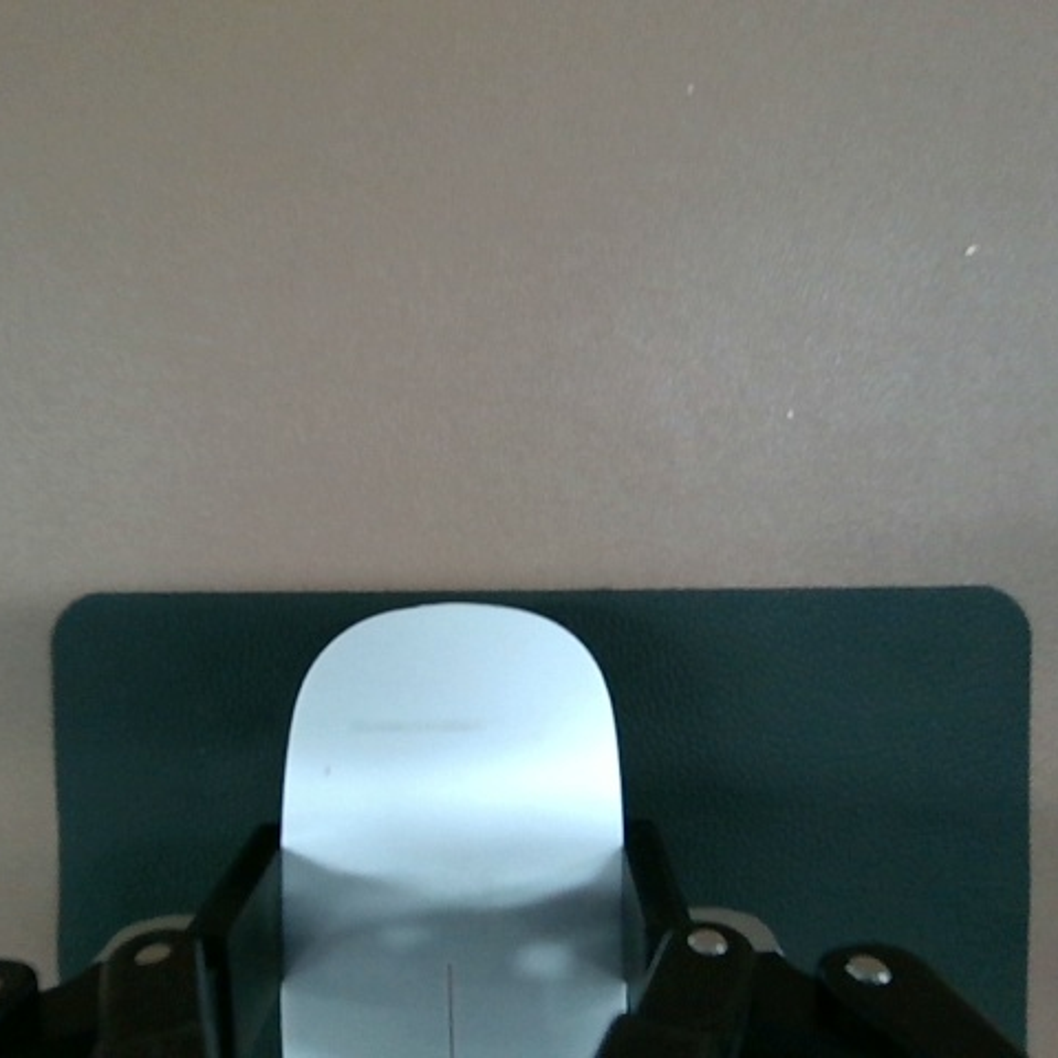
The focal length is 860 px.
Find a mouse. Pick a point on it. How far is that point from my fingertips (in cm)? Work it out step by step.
Where the fingertips would meet: at (458, 861), depth ≈ 16.4 cm
Mouse: at (455, 796), depth ≈ 14.6 cm
Ahead = object depth - fingertip depth = 14.6 - 16.4 = -1.8 cm
Right of the fingertips ≈ 0.1 cm
Down from the fingertips ≈ -1.8 cm
Straight-line distance = sqrt(ahead^2 + right^2 + down^2) = sqrt((-1.8)^2 + 0.1^2 + (-1.8)^2) = 2.5 cm
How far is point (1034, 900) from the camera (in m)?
0.175
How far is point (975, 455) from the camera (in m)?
0.172
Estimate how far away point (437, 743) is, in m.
0.147
